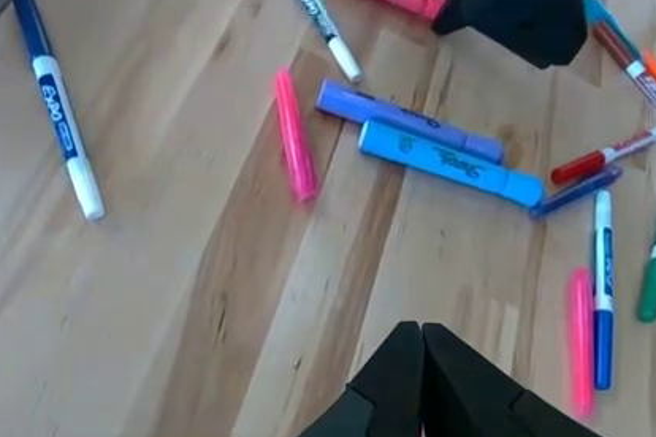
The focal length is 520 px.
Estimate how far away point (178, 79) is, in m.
0.287
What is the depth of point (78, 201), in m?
0.245
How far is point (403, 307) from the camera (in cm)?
27.8
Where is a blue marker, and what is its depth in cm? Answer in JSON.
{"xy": [447, 155], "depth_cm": 30.8}
